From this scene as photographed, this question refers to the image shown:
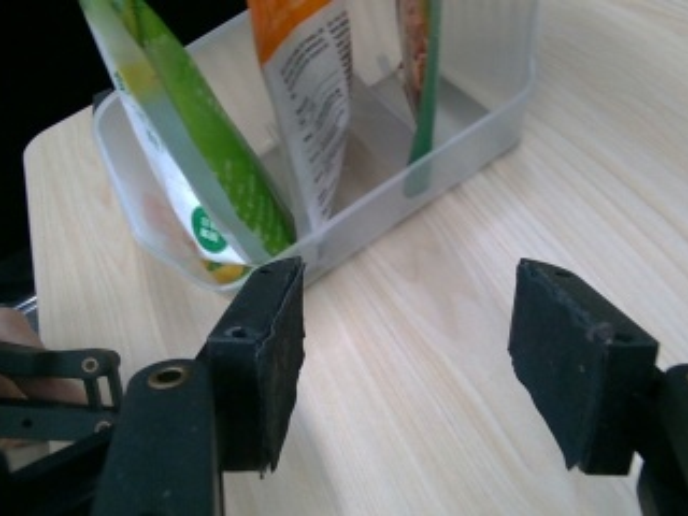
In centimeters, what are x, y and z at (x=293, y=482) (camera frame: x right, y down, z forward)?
(-2.5, 11.3, 23.4)

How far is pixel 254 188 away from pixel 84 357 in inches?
4.67

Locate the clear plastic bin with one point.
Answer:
[467,119]

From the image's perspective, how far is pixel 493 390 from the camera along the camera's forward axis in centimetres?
22.9

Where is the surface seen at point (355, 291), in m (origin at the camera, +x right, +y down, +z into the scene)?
(0.007, 0.020, 0.280)

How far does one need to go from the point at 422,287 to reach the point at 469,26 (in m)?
0.175

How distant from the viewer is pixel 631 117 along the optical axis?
28.8cm

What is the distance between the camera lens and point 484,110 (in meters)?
0.325

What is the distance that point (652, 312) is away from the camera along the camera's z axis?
226 mm

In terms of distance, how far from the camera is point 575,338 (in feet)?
0.256

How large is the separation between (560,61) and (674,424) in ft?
1.094

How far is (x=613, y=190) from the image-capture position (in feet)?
0.871

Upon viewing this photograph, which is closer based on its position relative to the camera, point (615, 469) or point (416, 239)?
point (615, 469)

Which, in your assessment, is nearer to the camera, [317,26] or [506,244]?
[317,26]

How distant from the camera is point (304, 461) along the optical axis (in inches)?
9.37

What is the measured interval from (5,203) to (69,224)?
2.576 feet

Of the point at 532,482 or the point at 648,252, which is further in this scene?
the point at 648,252

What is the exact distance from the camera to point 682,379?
0.065 m
